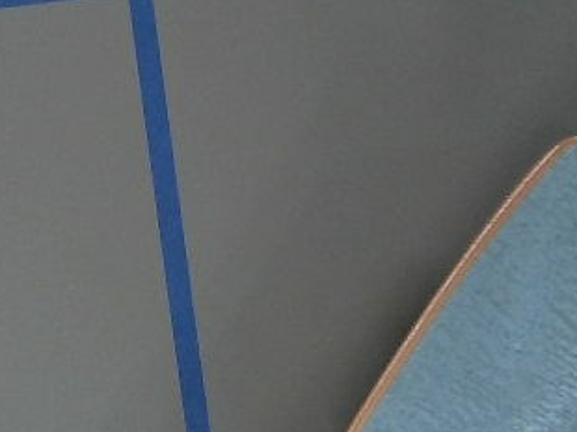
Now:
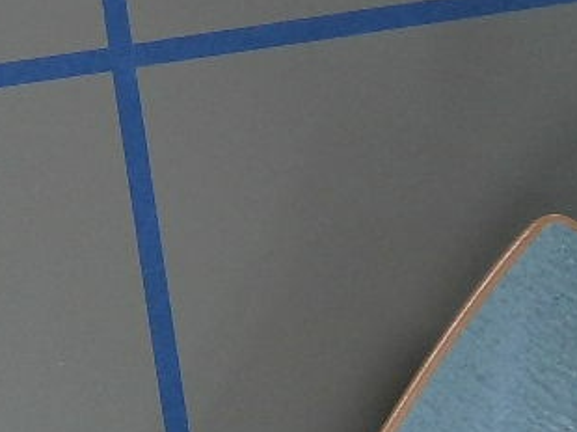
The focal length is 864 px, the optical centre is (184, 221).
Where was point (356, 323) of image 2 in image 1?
[370, 254]
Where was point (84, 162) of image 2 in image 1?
[98, 86]
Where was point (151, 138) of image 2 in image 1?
[167, 62]
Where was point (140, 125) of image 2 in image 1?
[156, 49]
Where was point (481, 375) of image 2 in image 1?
[498, 301]
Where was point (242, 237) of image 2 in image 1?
[257, 165]
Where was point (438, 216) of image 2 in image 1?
[457, 148]
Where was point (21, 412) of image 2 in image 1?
[30, 337]
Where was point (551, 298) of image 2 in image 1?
[572, 224]
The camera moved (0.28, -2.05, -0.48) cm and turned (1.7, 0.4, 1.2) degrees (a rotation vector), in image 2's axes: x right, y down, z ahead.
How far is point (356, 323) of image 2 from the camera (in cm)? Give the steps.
In image 1: (370, 254)
Lens distortion: small
Without the rotation = (370, 254) rotated by (-1.7, -0.4, -1.2) degrees = (365, 276)
Disparity in y = 276 - 323 = -47 px
Pixels from centre = 276 - 221 = 55 px
Depth = (focal length * move down - pixels from centre * move ahead) / disparity = (864 * (-2.05) - 55 * (-0.48)) / (-47) = (-1771.2 - (-26.4)) / (-47) = -1744.8 / (-47) = 37.1 cm
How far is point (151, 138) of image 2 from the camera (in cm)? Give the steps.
In image 1: (167, 62)
Lens distortion: small
Without the rotation = (167, 62) rotated by (-1.7, -0.4, -1.2) degrees = (158, 89)
Disparity in y = 89 - 138 = -49 px
Pixels from centre = 89 - 221 = -132 px
Depth = (focal length * move down - pixels from centre * move ahead) / disparity = (864 * (-2.05) - (-132) * (-0.48)) / (-49) = (-1771.2 - 63.36) / (-49) = -1834.56 / (-49) = 37.4 cm
